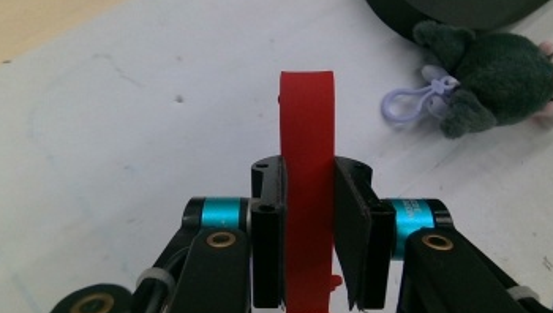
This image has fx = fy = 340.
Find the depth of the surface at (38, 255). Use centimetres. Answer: About 20.6 cm from the camera.
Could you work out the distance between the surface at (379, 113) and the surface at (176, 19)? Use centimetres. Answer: It comes to 17.0 cm.
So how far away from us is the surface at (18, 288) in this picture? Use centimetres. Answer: 19.9 cm, roughly.
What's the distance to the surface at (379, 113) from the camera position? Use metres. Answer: Estimated at 0.258 m.
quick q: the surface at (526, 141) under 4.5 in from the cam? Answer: no
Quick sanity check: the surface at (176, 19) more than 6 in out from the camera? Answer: yes
